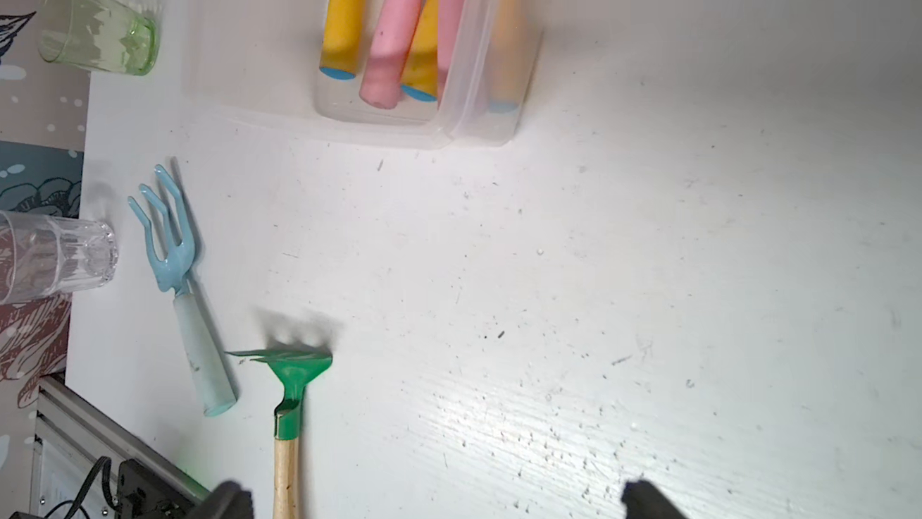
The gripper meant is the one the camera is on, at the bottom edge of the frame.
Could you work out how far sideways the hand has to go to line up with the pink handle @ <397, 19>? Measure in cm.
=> left: 2.0 centimetres
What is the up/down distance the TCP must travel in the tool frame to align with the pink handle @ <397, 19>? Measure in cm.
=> up: 6.9 centimetres
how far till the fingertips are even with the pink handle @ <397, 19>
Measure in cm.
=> 23.8 centimetres
